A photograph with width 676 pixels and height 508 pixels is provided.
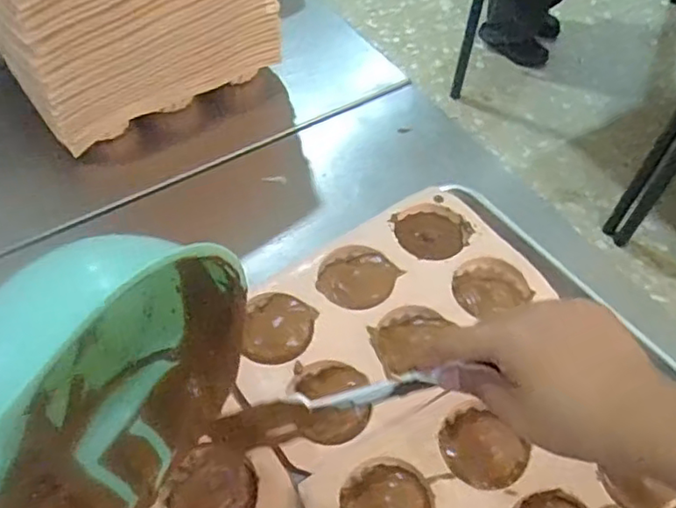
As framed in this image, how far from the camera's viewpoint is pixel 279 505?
455mm

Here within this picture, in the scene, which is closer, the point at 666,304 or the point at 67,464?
the point at 67,464

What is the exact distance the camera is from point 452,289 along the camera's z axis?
56.5 cm

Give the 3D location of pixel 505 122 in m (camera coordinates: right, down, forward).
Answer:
(0.488, -0.383, 1.813)

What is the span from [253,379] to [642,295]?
1.362m

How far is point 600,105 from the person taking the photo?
1.937 meters

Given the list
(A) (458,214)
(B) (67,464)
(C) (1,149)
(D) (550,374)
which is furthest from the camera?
(C) (1,149)

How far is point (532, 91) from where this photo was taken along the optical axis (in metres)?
2.012

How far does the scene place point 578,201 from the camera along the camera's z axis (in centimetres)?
159.2

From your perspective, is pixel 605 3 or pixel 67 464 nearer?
pixel 67 464

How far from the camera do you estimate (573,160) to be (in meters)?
1.673

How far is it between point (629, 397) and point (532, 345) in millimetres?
52

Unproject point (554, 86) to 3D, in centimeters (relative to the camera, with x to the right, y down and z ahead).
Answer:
(70.4, -54.5, 202.6)

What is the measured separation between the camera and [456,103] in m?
1.930

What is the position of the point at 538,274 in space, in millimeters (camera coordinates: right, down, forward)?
(185, 19, 576)

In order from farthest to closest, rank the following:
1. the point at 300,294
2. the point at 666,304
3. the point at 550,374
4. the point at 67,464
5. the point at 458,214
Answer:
the point at 666,304 → the point at 458,214 → the point at 300,294 → the point at 67,464 → the point at 550,374

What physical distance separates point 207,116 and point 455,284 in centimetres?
38.6

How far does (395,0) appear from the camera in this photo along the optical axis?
2.097m

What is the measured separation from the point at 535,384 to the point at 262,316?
10.75 inches

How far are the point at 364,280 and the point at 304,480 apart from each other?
18.5 cm

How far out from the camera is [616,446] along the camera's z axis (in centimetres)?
31.0

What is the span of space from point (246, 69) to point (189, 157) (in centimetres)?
13.1

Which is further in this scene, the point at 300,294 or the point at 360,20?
the point at 360,20
